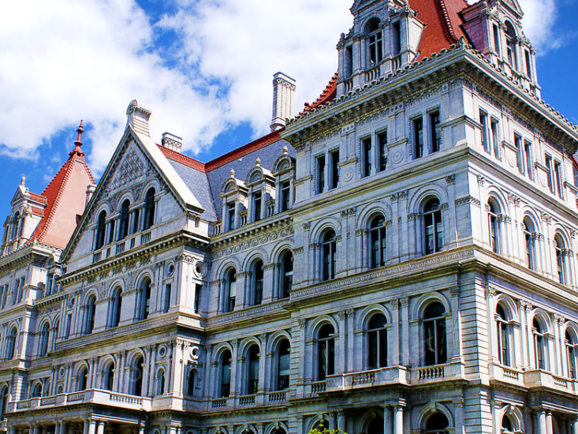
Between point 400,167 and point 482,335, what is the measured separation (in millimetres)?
8717

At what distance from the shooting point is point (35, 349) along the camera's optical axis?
59.4m

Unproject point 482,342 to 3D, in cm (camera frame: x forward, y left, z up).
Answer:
(3016, -756, -490)

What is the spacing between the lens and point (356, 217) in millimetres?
36327

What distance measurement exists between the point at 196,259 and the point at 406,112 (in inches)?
670

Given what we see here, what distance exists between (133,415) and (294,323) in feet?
39.8

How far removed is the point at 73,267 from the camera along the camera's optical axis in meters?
55.7

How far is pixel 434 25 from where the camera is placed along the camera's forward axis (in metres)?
38.1

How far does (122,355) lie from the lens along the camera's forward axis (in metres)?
47.7

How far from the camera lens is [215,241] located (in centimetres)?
4663

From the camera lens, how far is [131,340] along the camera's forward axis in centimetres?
4731

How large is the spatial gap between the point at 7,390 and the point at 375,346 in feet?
124

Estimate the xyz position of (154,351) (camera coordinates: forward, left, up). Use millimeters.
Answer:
(45512, 8073, -8047)

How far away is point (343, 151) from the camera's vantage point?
38.3 m

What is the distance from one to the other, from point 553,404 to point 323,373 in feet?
33.4

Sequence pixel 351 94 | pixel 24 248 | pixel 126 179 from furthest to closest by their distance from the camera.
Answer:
pixel 24 248
pixel 126 179
pixel 351 94

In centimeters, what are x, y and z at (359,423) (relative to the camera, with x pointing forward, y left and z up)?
(3278, -303, -883)

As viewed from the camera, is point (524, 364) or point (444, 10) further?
point (444, 10)

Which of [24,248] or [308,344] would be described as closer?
[308,344]

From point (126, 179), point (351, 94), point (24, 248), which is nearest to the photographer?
point (351, 94)

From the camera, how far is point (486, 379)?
97.4 feet

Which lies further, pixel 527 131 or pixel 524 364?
pixel 527 131

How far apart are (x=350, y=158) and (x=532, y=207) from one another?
8.92 metres
